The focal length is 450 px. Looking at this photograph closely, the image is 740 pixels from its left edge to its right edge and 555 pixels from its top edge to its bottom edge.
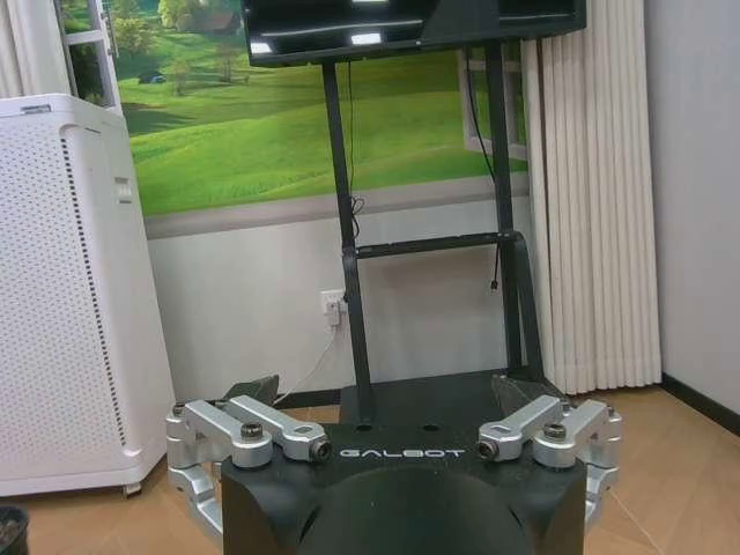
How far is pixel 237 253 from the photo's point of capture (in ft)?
5.332

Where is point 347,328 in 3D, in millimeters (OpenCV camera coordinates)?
(-61, 180, 1660)

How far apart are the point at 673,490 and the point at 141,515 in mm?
1296

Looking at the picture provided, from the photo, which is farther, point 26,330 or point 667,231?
point 667,231

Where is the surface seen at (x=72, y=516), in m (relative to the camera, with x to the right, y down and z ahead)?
(-0.768, 0.624, 1.180)

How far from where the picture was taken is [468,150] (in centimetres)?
154.9

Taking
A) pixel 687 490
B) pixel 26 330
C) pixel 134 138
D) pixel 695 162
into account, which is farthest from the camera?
pixel 134 138

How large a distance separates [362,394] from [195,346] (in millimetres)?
716

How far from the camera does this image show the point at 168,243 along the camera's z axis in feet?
5.332

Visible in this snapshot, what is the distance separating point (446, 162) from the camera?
155.7cm

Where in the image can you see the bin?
(9, 530)

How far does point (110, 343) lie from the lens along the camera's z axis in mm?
1150

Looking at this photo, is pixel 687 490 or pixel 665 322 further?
pixel 665 322

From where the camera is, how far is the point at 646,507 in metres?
0.988

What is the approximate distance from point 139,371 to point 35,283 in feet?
1.120

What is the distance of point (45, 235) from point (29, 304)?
18.4 centimetres

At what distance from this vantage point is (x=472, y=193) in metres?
1.572

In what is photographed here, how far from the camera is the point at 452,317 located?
5.386 ft
